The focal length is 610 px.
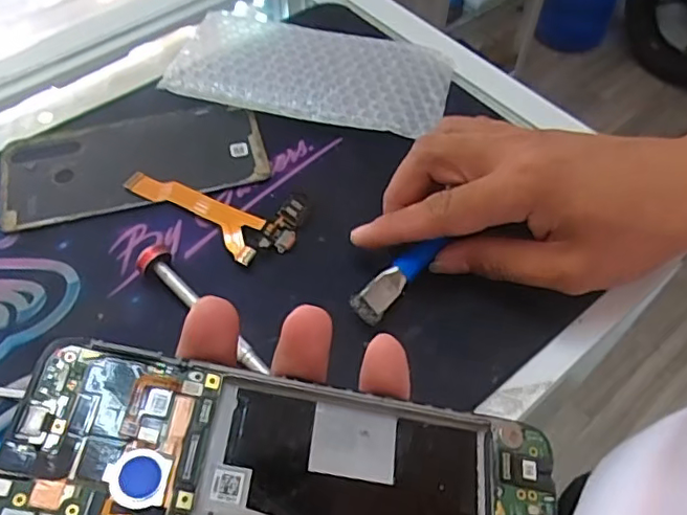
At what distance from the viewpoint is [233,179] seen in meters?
0.363

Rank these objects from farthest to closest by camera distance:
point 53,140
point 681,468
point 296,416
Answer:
point 53,140 → point 681,468 → point 296,416

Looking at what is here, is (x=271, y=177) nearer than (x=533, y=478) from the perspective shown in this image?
No

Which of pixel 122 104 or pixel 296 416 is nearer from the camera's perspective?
pixel 296 416

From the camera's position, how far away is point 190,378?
6.89 inches

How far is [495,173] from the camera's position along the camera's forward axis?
27.6 centimetres

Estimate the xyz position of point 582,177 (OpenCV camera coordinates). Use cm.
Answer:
(10.5, -3.5, 26.6)

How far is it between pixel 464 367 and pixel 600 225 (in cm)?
9.1

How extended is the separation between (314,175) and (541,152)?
0.458 feet

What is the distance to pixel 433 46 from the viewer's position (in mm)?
421

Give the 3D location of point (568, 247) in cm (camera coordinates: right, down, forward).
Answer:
(10.2, -0.5, 27.5)

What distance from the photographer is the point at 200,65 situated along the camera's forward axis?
0.401 m

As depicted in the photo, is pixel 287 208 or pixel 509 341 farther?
pixel 287 208

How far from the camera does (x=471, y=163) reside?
29.1cm

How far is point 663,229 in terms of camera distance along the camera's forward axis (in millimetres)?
266

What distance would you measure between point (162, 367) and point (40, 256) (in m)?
0.195

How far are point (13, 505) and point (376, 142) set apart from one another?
27.5 cm

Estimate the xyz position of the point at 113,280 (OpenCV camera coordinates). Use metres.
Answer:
(-0.122, 0.012, 0.324)

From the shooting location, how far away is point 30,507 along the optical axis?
15.0 centimetres

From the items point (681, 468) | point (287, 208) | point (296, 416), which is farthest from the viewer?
point (287, 208)

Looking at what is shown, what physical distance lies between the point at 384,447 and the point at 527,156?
0.156m

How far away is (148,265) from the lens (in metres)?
0.314

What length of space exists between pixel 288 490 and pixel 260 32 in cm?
33.9
